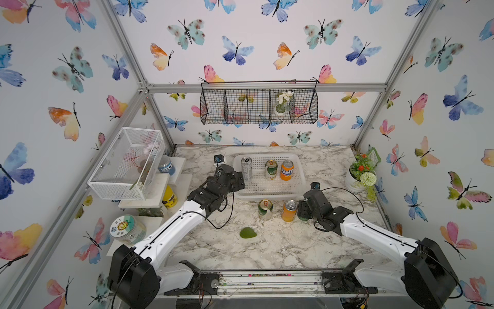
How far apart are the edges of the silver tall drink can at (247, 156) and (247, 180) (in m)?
0.141
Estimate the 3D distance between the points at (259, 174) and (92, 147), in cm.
73.5
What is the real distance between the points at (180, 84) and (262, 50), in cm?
42.6
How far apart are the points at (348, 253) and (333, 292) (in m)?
0.178
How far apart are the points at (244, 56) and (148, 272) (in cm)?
86.7
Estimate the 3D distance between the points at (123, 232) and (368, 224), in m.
0.757
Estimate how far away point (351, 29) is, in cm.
78.9
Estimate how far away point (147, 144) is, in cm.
78.4
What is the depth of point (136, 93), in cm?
91.1
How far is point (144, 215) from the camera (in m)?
0.821
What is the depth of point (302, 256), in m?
0.822
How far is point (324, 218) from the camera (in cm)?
63.1
